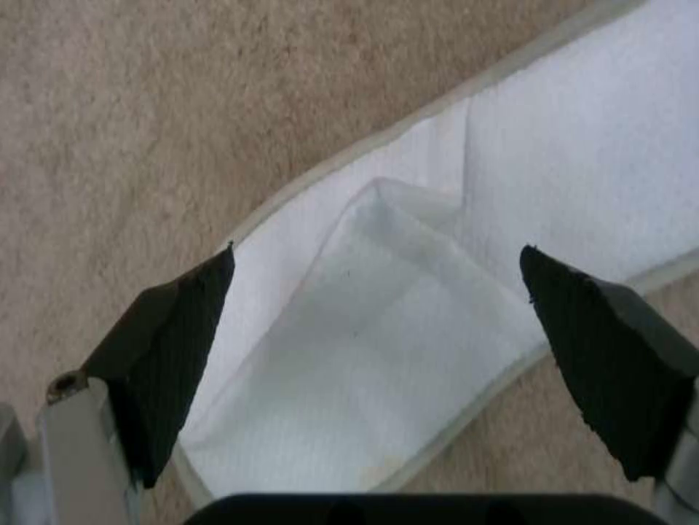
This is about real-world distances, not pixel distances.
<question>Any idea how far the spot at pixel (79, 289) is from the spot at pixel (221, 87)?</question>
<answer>Roughly 10.7 centimetres in a straight line.</answer>
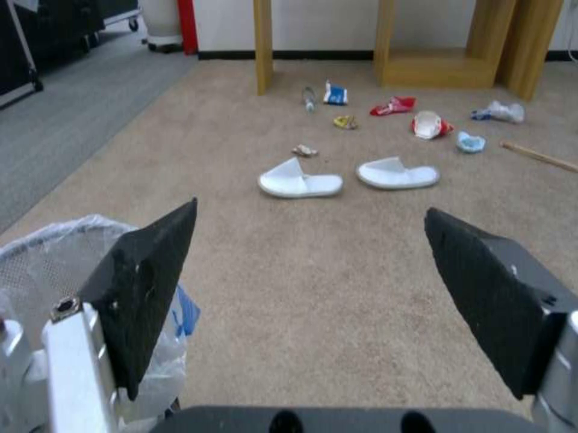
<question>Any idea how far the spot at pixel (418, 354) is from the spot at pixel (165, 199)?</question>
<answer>Roughly 75.9 centimetres in a straight line.</answer>
